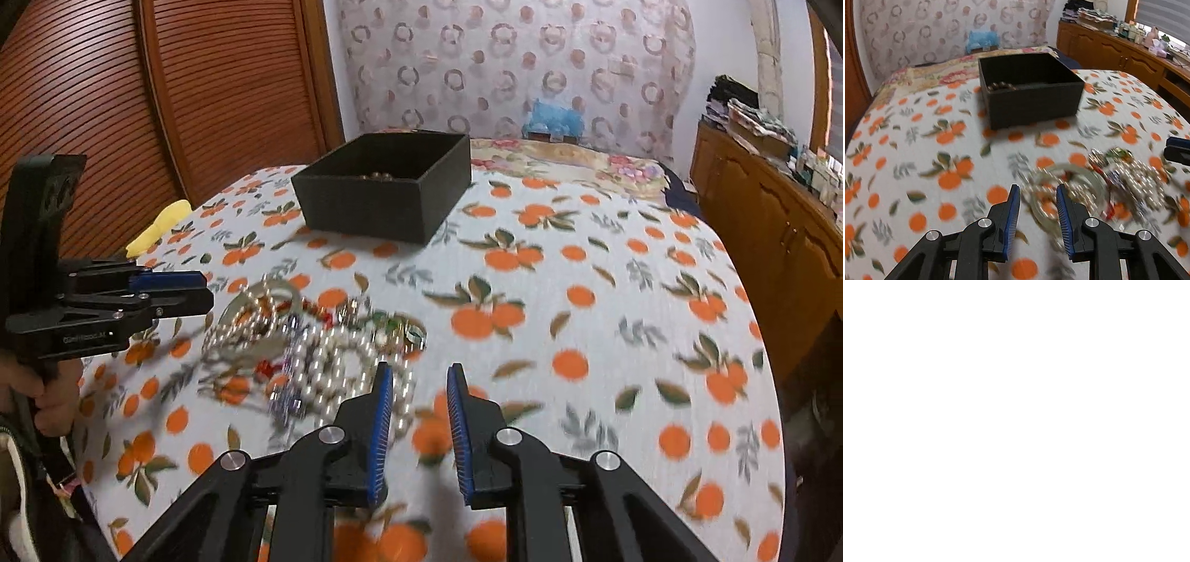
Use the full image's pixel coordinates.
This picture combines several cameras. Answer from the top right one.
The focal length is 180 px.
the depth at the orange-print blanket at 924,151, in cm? 20.2 cm
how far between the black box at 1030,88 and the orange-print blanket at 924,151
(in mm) 152 mm
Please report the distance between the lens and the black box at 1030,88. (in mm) 194 mm
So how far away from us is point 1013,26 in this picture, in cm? 176.5 cm
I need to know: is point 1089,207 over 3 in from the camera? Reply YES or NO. YES
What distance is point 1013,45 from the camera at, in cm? 191.8 cm
